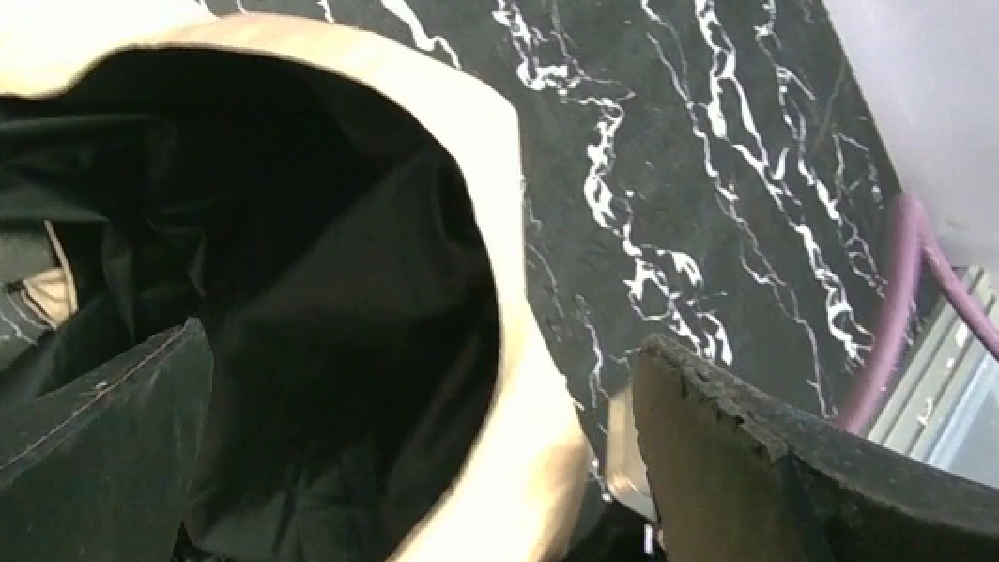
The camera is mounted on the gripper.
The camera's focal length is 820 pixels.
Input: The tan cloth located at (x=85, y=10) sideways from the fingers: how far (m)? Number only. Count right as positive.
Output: -0.118
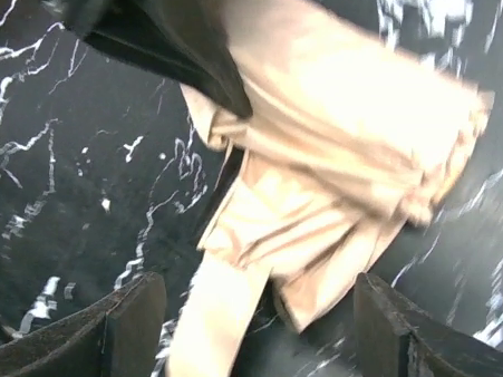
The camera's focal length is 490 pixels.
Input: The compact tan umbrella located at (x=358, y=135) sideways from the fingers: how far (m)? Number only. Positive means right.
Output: 0.035
